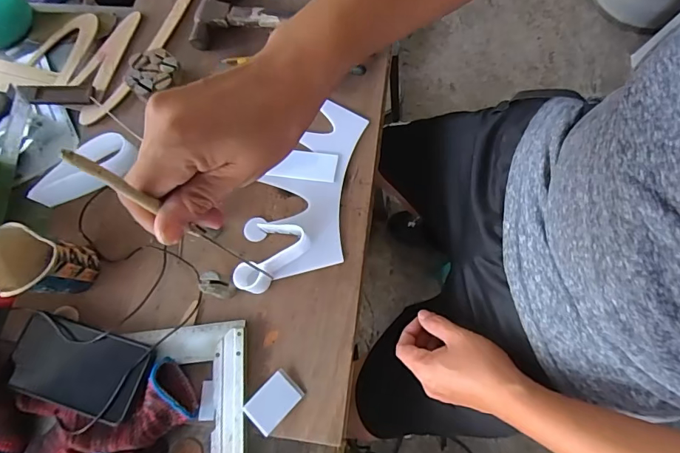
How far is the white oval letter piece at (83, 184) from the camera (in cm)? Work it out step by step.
Opposite edges: (30, 199), (133, 144)
True size across the line of sight ≈ 15.4 cm
Apparent size = √((133 - 30)² + (199 - 144)²) = 117 px
Focal length ≈ 430 px
Distance = focal length · true size / apparent size = 430 · 15.4 / 117 = 56.6 cm
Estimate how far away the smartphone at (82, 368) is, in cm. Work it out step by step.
Opposite edges: (14, 346), (138, 389)
True size across the line of sight ≈ 14.5 cm
Apparent size = √((138 - 14)² + (389 - 346)²) = 131 px
Distance = focal length · true size / apparent size = 430 · 14.5 / 131 = 47.6 cm
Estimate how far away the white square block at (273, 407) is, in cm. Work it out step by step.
Opposite edges: (293, 380), (252, 424)
True size across the line of sight ≈ 6.4 cm
Apparent size = √((293 - 252)² + (424 - 380)²) = 60 px
Distance = focal length · true size / apparent size = 430 · 6.4 / 60 = 45.9 cm
